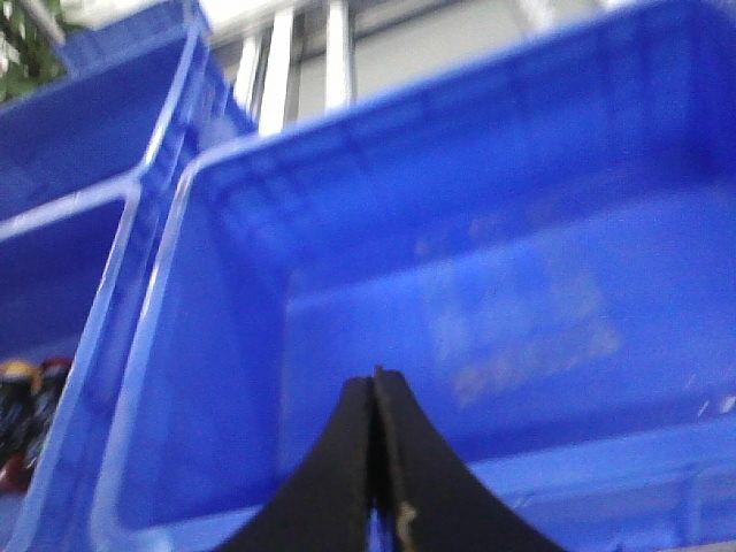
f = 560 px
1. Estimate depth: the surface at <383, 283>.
About 51.3 centimeters
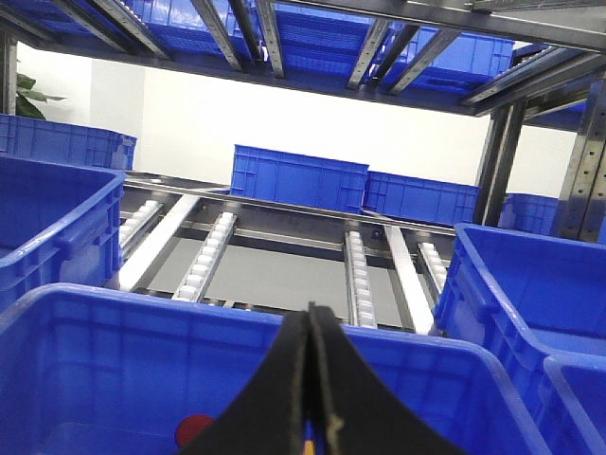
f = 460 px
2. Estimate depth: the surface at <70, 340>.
About 42.8 centimeters
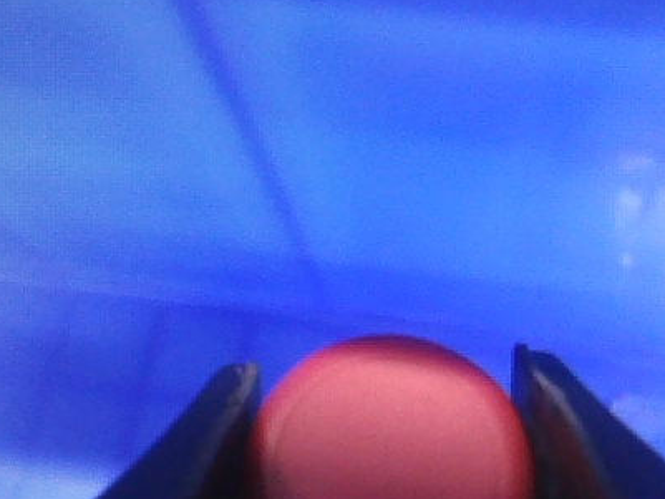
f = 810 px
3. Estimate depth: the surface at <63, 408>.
About 18.3 centimeters
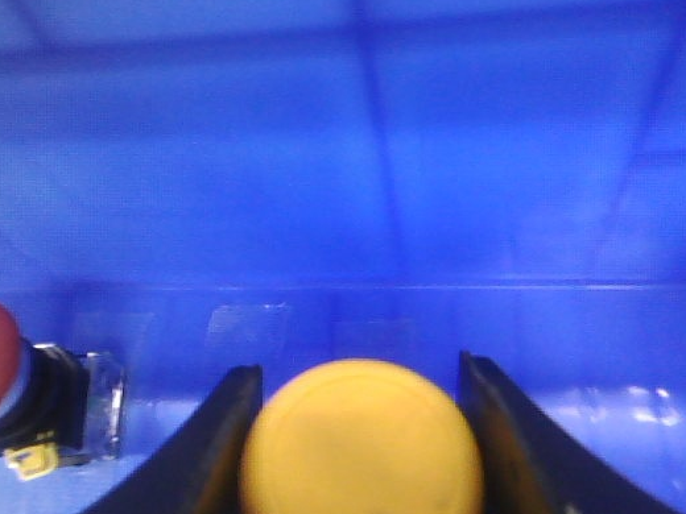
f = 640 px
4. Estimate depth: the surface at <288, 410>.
About 9.8 centimeters
